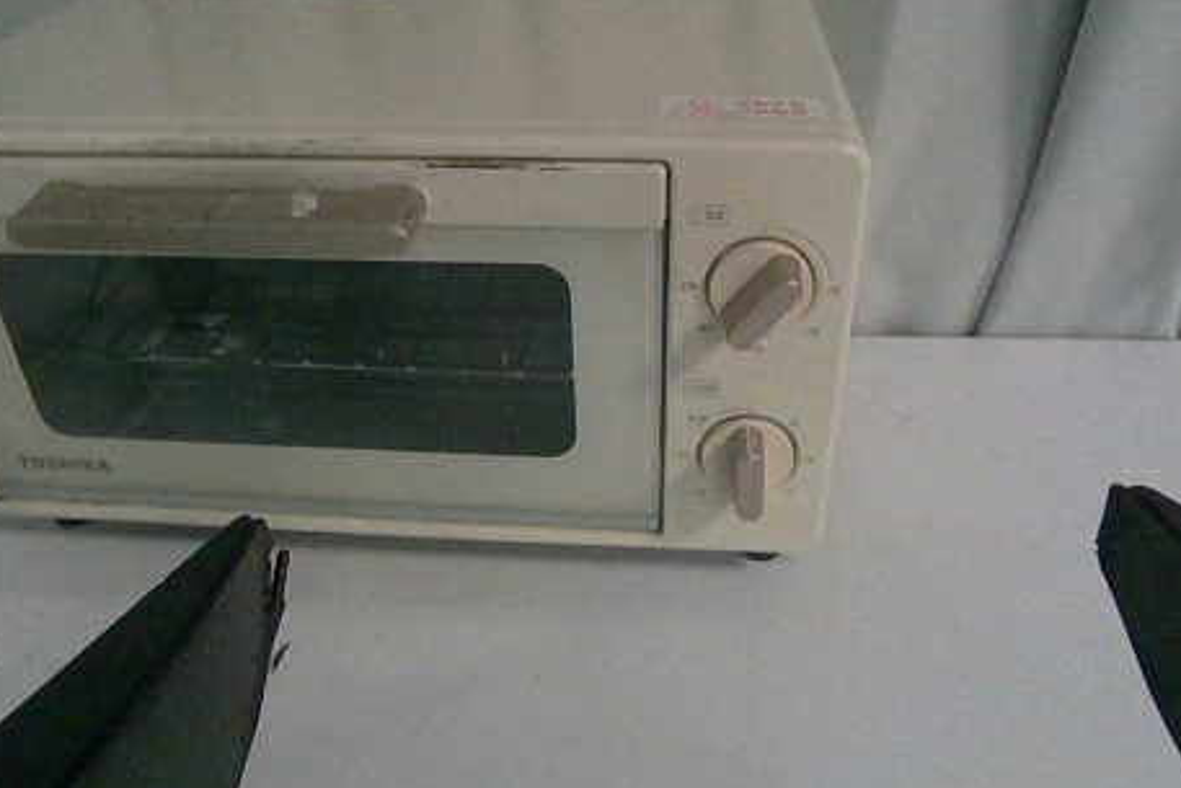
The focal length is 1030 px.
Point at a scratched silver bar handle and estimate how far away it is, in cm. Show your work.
Position in the image: (288, 223)
Endpoints: (11, 218), (422, 221)
Apparent span = sqrt((422 - 11)**2 + (221 - 218)**2) = 411 px
Real span ~ 13.7 cm
Depth = focal length * real span / apparent span = 1030 * 13.7 / 411 = 34.3 cm
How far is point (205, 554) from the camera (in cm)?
9.1
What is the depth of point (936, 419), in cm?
53.8
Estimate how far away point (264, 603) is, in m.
0.101
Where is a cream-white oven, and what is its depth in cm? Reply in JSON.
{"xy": [476, 262], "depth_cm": 35.9}
